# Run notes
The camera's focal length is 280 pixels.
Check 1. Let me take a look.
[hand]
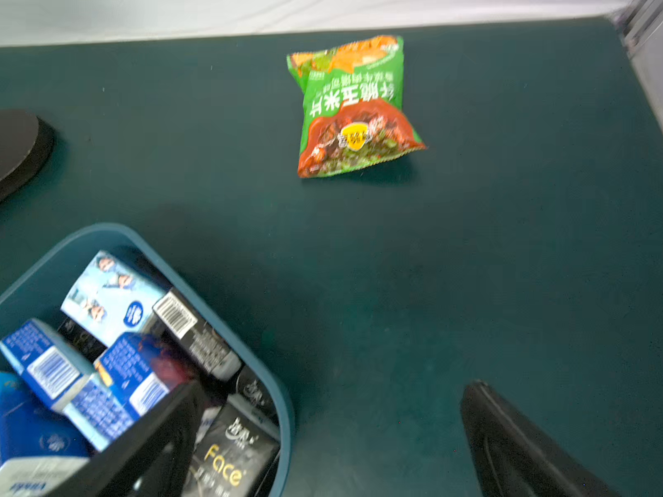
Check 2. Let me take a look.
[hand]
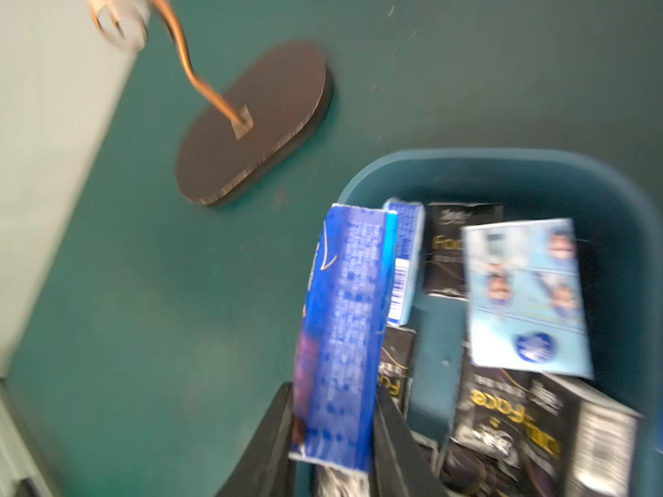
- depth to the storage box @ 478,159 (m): 0.17
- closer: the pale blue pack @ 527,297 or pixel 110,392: pale blue pack @ 527,297
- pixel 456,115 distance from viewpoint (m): 0.24
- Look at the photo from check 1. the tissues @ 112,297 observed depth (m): 0.22
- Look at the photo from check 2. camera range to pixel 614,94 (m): 0.21
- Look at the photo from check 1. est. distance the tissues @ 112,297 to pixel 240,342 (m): 0.12
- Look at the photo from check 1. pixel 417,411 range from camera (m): 0.22
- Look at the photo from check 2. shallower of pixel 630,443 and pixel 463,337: pixel 630,443
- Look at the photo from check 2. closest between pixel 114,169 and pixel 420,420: pixel 420,420
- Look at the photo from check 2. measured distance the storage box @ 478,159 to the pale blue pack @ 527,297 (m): 0.08
